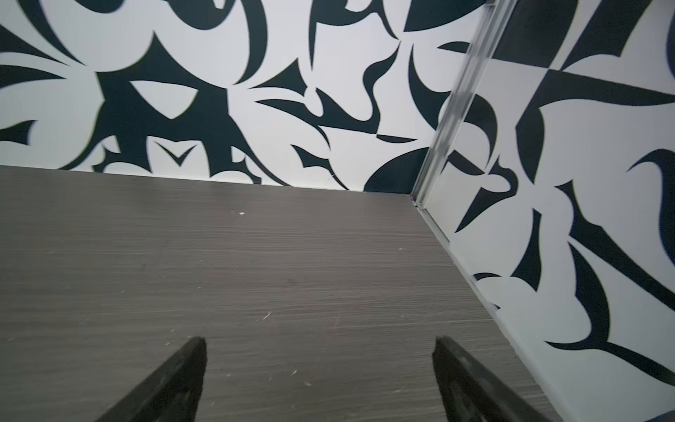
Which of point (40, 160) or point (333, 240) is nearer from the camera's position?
point (333, 240)

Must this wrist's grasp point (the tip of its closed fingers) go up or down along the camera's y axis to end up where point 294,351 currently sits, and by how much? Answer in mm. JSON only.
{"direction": "down", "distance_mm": 102}

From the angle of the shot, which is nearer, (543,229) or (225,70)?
(543,229)

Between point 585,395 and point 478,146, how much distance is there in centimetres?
38.4

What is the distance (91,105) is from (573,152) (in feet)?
2.664

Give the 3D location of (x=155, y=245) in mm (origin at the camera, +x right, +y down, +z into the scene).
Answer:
(-260, 48, 369)

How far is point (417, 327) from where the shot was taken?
0.323m

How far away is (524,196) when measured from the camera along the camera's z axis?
15.01 inches

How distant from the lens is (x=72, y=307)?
280mm

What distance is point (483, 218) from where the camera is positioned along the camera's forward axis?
459mm

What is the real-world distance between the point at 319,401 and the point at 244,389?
3.05 inches

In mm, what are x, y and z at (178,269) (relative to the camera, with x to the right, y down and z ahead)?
(-207, 77, 342)

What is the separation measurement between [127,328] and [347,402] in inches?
10.19

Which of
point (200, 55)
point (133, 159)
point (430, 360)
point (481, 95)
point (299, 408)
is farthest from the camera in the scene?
point (133, 159)

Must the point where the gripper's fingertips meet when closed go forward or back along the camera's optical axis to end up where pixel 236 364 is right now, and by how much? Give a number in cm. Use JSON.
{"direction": "forward", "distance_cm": 16.5}

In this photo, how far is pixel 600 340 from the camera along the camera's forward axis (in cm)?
28.6

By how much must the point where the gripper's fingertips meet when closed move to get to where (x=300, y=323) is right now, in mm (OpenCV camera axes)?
(-27, 83, 211)

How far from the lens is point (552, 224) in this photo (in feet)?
1.116

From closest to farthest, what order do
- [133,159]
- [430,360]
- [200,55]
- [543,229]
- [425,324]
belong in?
1. [430,360]
2. [425,324]
3. [543,229]
4. [200,55]
5. [133,159]

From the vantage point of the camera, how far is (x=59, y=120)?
468mm

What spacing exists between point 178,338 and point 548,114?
1.900 feet

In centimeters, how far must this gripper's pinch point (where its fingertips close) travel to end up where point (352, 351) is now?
22.4

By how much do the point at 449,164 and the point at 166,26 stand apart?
623 mm

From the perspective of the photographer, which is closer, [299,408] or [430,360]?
[299,408]

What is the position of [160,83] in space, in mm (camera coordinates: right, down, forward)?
(-311, -234, 455)

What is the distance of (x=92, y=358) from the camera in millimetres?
245

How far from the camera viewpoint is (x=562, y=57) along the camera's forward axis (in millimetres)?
339
